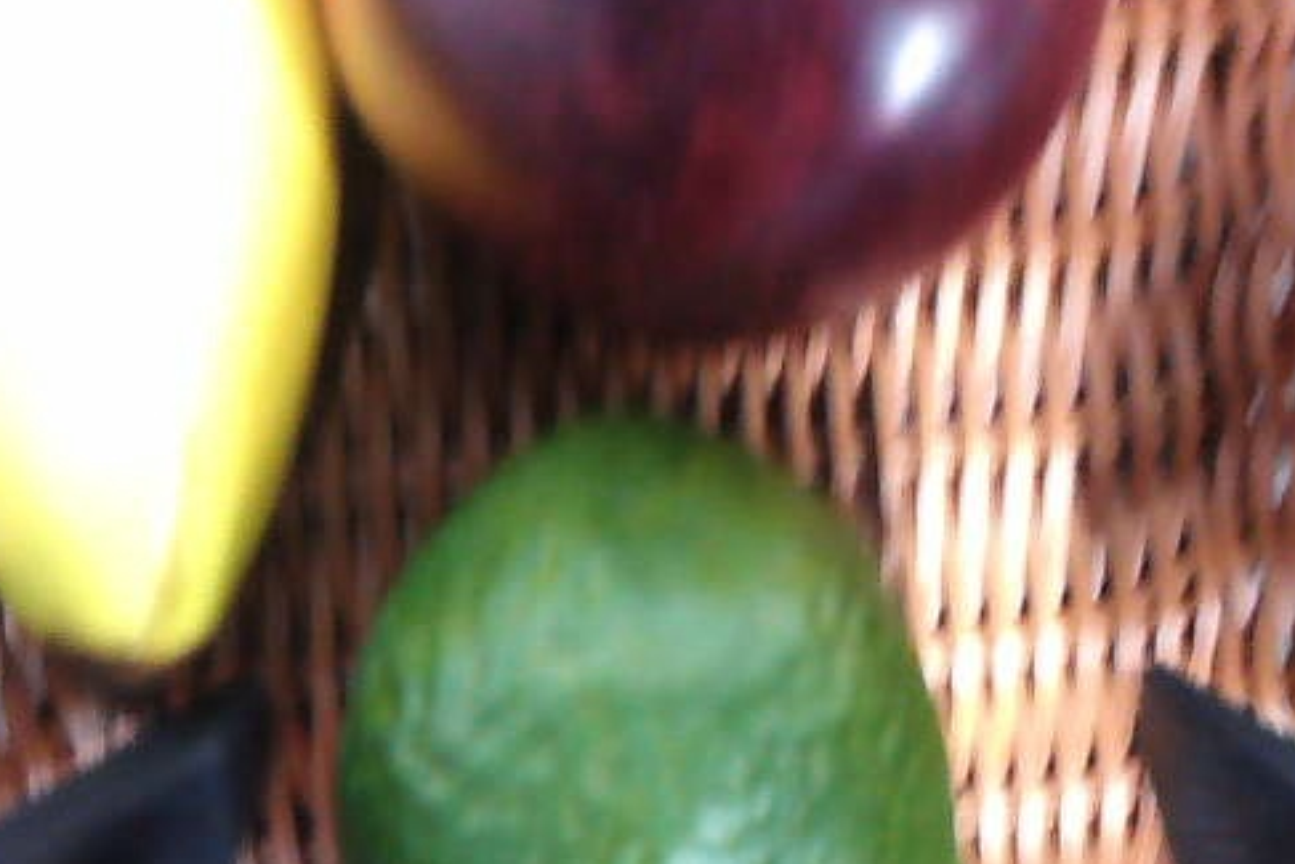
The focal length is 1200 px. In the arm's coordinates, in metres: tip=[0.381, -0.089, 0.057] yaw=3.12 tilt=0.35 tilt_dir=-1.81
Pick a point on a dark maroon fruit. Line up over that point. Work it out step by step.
Dark maroon fruit: at (729, 27)
Where the gripper would land: (715, 702)
Error right in the picture: about -0.002 m
Error up in the picture: about 0.056 m
Picture right, in the arm's axes = (cos(yaw), sin(yaw)) = (cos(3.12), sin(3.12)) = (-1.000, 0.022)
Picture up, in the arm's axes = (-sin(yaw), cos(yaw)) = (-0.022, -1.000)
Move = error right * picture right + error up * picture up = -0.002 * (-1.000, 0.022) + 0.056 * (-0.022, -1.000) = (0.001, -0.056) m
Target = tip + move = (0.381, -0.089) + (0.001, -0.056) = (0.382, -0.145) m
Length of the move = sqrt(0.001^2 + (-0.056)^2) = 0.056 m
Lined up already (within 0.02 m)? 0.056 >= 0.02, so no
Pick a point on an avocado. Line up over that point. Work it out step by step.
Avocado: at (647, 758)
Where the gripper would land: (715, 702)
Error right in the picture: about -0.008 m
Error up in the picture: about 0.003 m
Picture right, in the arm's axes = (cos(yaw), sin(yaw)) = (cos(3.12), sin(3.12)) = (-1.000, 0.022)
Picture up, in the arm's axes = (-sin(yaw), cos(yaw)) = (-0.022, -1.000)
Move = error right * picture right + error up * picture up = -0.008 * (-1.000, 0.022) + 0.003 * (-0.022, -1.000) = (0.008, -0.003) m
Target = tip + move = (0.381, -0.089) + (0.008, -0.003) = (0.389, -0.092) m
Length of the move = sqrt(0.008^2 + (-0.003)^2) = 0.009 m
Lined up already (within 0.02 m)? 0.009 < 0.02, so yes
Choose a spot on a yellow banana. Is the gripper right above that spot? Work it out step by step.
Yellow banana: at (91, 176)
Where the gripper would land: (715, 702)
Error right in the picture: about -0.053 m
Error up in the picture: about 0.050 m
Picture right, in the arm's axes = (cos(yaw), sin(yaw)) = (cos(3.12), sin(3.12)) = (-1.000, 0.022)
Picture up, in the arm's axes = (-sin(yaw), cos(yaw)) = (-0.022, -1.000)
Move = error right * picture right + error up * picture up = -0.053 * (-1.000, 0.022) + 0.050 * (-0.022, -1.000) = (0.052, -0.051) m
Target = tip + move = (0.381, -0.089) + (0.052, -0.051) = (0.433, -0.140) m
Length of the move = sqrt(0.052^2 + (-0.051)^2) = 0.073 m
Lined up (within 0.02 m)? 0.073 >= 0.02, so no
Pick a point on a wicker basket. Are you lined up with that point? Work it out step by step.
Wicker basket: at (1219, 307)
Where the gripper would land: (715, 702)
Error right in the picture: about 0.062 m
Error up in the picture: about 0.041 m
Picture right, in the arm's axes = (cos(yaw), sin(yaw)) = (cos(3.12), sin(3.12)) = (-1.000, 0.022)
Picture up, in the arm's axes = (-sin(yaw), cos(yaw)) = (-0.022, -1.000)
Move = error right * picture right + error up * picture up = 0.062 * (-1.000, 0.022) + 0.041 * (-0.022, -1.000) = (-0.063, -0.040) m
Target = tip + move = (0.381, -0.089) + (-0.063, -0.040) = (0.318, -0.129) m
Length of the move = sqrt((-0.063)^2 + (-0.040)^2) = 0.075 m
Lined up (within 0.02 m)? 0.075 >= 0.02, so no
